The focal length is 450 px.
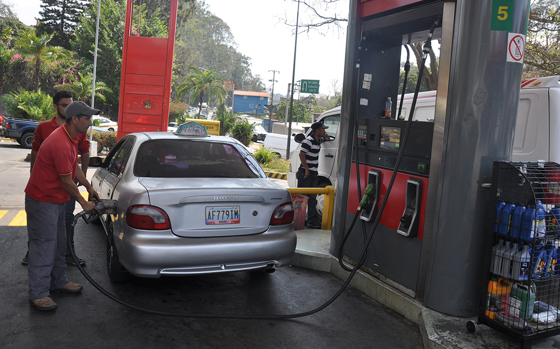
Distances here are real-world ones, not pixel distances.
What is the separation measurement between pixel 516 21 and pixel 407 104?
10.4 feet

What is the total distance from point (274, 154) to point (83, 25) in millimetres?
23604

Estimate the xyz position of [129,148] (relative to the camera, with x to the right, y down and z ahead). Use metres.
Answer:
(-1.62, -0.28, 4.80)

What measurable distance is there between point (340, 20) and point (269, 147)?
433 inches

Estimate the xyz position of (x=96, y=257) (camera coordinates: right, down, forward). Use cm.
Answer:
(-213, 96, 520)

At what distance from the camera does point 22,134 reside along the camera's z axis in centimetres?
1792

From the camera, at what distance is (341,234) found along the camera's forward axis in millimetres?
5176

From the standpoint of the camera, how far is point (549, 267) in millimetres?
3264

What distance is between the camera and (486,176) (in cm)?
363

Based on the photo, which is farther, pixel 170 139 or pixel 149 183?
pixel 170 139

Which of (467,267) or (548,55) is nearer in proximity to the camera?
(467,267)

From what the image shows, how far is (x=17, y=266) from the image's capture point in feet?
15.4

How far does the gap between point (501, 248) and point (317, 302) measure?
1.73m

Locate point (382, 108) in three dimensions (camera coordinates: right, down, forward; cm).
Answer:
(123, -79, 534)

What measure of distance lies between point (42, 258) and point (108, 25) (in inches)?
1343

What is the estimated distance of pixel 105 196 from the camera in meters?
4.88

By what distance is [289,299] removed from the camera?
169 inches

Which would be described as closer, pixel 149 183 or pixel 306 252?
pixel 149 183

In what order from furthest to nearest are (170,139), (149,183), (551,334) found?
(170,139) > (149,183) > (551,334)

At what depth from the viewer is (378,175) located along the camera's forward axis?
4590mm

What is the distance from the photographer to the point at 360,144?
498cm

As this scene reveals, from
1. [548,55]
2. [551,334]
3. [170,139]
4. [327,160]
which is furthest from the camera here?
[548,55]

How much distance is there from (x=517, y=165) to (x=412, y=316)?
5.19ft
